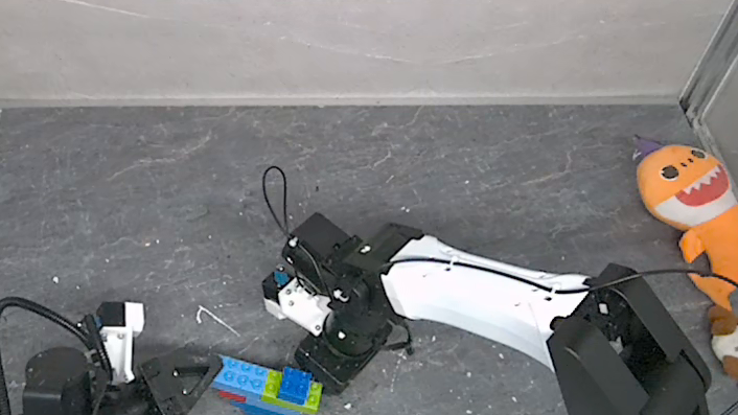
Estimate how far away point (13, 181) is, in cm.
114.3
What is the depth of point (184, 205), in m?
1.11
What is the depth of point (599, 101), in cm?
124.7
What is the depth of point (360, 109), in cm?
123.3
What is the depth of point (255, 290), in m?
1.02
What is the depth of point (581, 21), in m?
1.15
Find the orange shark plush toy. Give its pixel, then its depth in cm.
(690, 191), 101.9 cm
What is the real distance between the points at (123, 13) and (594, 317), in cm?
81.9
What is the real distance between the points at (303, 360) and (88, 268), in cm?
36.6
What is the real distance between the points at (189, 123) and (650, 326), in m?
0.81
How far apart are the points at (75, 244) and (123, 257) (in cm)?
7.4
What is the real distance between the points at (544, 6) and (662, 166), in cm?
28.3
